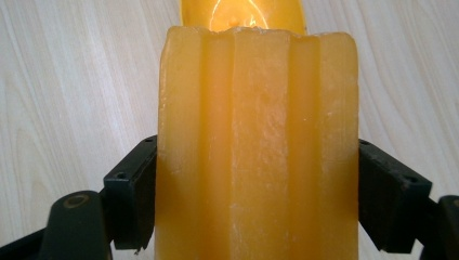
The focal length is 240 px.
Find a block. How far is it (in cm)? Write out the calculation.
Position in the image: (258, 146)
Opposite edges: (158, 142), (358, 144)
Span in pixels = √((358 - 158)² + (144 - 142)²) = 200 px
Physical span ≈ 6.3 cm
Distance from the camera = focal length · physical span / span in pixels = 240 · 6.3 / 200 = 7.6 cm
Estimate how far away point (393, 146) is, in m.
0.20
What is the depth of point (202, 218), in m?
0.07
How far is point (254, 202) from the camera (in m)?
0.07
